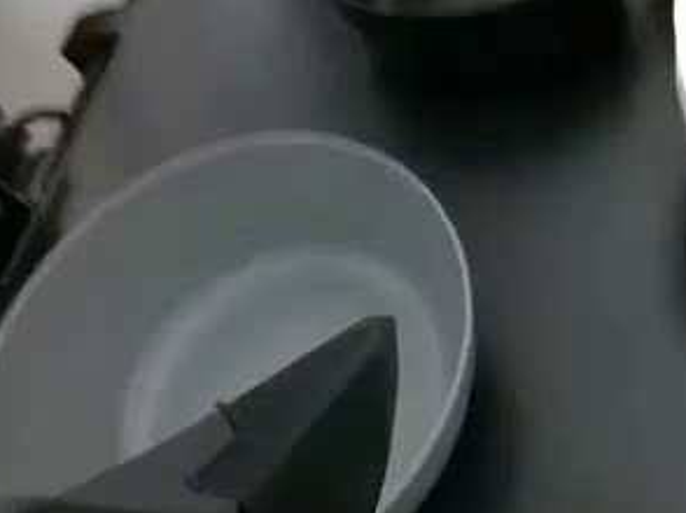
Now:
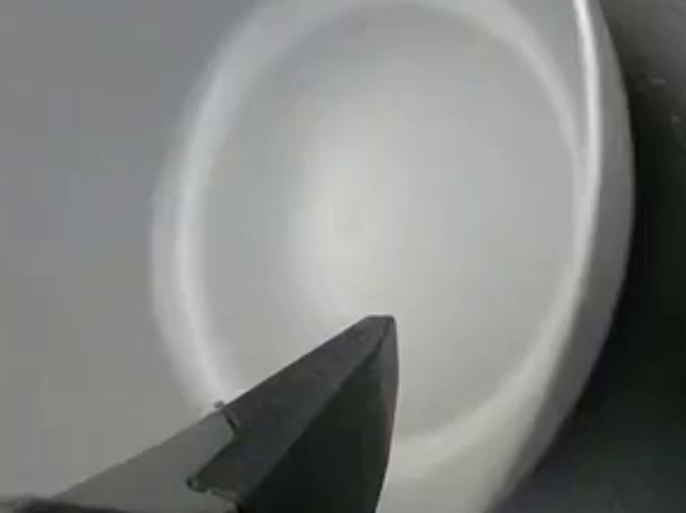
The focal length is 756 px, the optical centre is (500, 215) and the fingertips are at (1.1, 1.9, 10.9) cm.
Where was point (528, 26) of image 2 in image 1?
[425, 306]
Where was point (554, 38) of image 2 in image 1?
[440, 313]
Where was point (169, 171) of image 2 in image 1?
[155, 340]
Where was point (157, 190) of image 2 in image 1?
[144, 350]
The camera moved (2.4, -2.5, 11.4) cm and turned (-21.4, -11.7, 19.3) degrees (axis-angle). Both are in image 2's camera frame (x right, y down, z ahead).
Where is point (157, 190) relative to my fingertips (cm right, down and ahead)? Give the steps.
Same point in image 1: (144, 350)
Lens distortion: small
Corrected for the turn = (144, 350) rotated by (21.4, 11.7, -19.3) degrees = (335, 146)
Shift in x = 335 - 157 = 178 px
Pixels from centre = 335 - 500 = -165 px
Depth = (focal length * move right - pixels from centre * move ahead) / shift = (756 * 2.4 - (-165) * 11.4) / 178 = (1814.4 - (-1881)) / 178 = 3695.4 / 178 = 20.8 cm
Right of the camera = (x - centre x) * depth / focal length = (157 - 500) * 20.8 / 756 = -9.4 cm
Down from the camera = (y - centre y) * depth / focal length = (190 - 215) * 20.8 / 756 = -0.7 cm
From the fingertips = (right, down, depth) - fingertips = (-9.4, -0.7, 20.8) - (1.1, 1.9, 10.9) = (-10.5, -2.6, 9.9) cm
Between the fingers? no
